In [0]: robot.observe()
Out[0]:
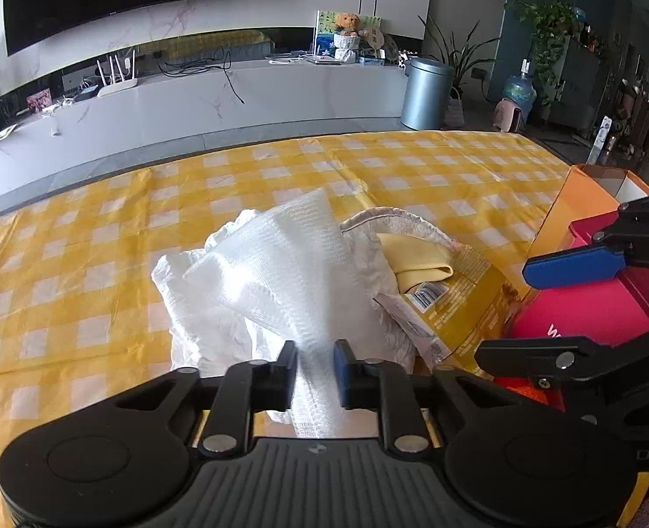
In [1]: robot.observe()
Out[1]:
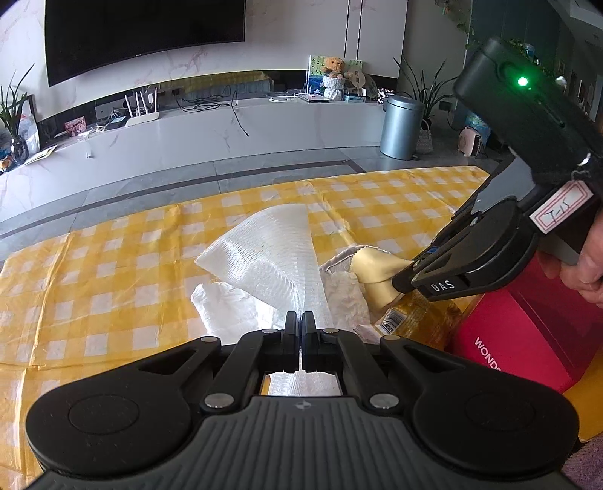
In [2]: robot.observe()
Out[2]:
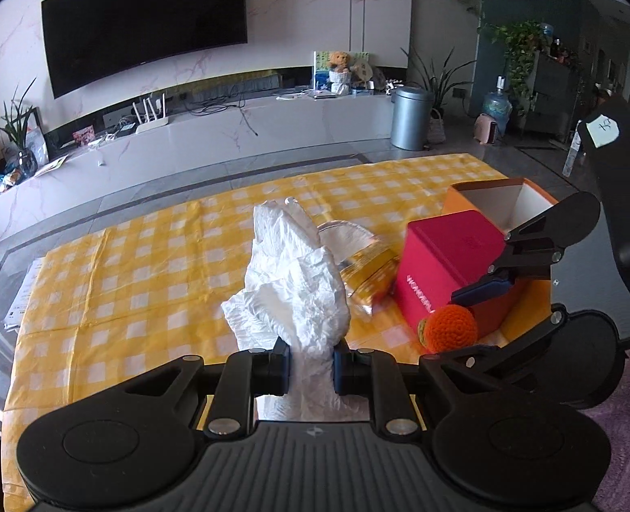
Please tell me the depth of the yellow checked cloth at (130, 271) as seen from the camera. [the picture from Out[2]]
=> approximately 0.44 metres
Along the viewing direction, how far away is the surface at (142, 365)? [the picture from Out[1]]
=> approximately 0.07 metres
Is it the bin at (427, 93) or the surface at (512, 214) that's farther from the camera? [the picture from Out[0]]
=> the bin at (427, 93)
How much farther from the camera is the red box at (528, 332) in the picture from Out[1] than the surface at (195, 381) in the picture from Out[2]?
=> 0.07 metres
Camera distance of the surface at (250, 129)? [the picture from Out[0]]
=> approximately 1.47 metres
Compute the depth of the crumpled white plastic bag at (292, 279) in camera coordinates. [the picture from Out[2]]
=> approximately 0.13 metres
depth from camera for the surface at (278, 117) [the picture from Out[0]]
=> approximately 1.51 metres
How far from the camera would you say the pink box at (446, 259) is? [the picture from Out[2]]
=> approximately 0.28 metres
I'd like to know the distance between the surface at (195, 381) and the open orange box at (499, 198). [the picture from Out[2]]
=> approximately 0.55 metres
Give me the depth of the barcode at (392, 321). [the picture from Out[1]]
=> approximately 0.23 metres
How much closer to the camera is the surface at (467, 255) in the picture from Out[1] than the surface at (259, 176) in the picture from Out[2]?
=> 1.41 metres
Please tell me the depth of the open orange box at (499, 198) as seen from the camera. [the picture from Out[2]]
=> approximately 0.46 metres
